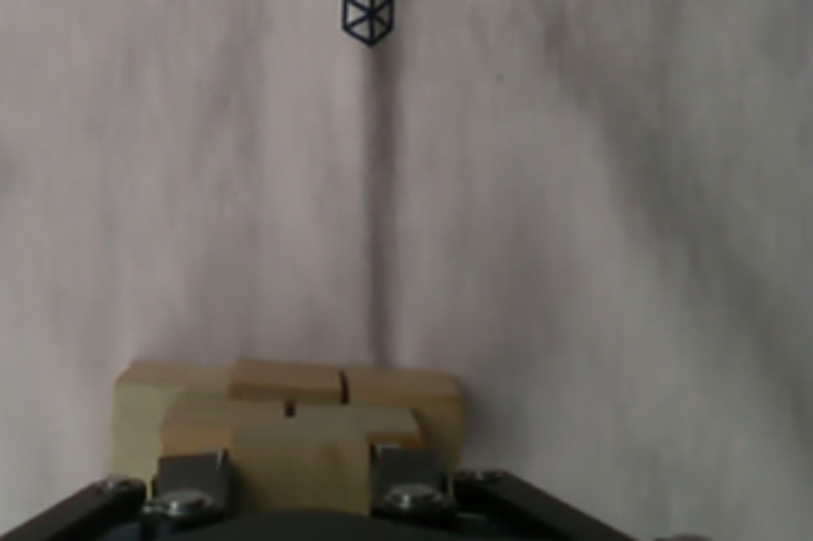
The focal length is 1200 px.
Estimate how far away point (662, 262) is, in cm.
34.6
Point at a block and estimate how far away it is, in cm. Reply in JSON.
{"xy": [249, 377], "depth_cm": 32.8}
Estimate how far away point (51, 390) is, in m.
0.344
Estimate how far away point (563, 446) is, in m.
0.347
